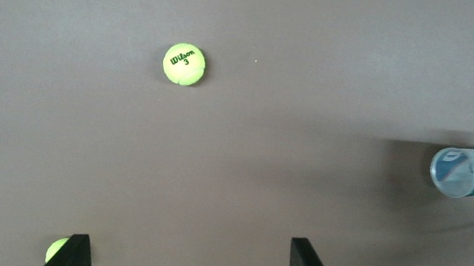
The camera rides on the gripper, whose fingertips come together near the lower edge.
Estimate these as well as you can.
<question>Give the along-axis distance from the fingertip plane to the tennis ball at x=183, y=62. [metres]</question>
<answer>0.385 metres</answer>
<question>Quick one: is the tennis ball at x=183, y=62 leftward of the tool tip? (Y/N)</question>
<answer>Y</answer>
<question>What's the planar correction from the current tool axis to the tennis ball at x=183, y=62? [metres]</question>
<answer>left: 0.036 metres and up: 0.132 metres</answer>
